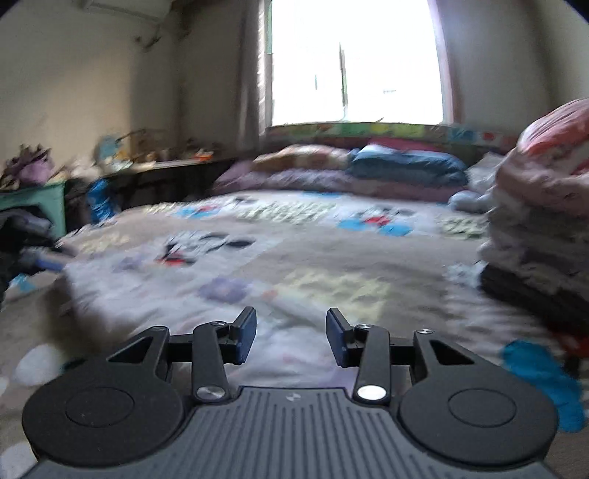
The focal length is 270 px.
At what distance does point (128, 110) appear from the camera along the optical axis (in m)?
1.583

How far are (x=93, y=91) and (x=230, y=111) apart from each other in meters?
1.049

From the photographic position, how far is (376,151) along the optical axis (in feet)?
3.835

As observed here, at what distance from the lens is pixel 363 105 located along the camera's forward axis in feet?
5.058

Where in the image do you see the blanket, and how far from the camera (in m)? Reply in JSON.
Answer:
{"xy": [331, 254], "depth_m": 0.443}

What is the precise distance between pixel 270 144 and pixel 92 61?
1.499 meters

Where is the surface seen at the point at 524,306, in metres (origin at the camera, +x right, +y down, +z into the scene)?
(0.278, 0.068, 0.235)

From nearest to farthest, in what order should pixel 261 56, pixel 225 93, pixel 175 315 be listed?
pixel 175 315 → pixel 261 56 → pixel 225 93

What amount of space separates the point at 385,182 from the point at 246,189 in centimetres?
69.7

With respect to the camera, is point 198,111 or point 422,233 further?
point 198,111

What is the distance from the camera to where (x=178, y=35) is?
5.768 ft

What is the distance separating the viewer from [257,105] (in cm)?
161.6

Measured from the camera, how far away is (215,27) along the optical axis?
63.12 inches

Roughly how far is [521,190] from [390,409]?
325 mm

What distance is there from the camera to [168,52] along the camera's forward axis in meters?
1.730

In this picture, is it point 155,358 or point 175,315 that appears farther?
point 175,315

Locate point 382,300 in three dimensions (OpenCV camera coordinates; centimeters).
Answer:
(10.4, 5.8, 30.0)

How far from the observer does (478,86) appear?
111.6 cm
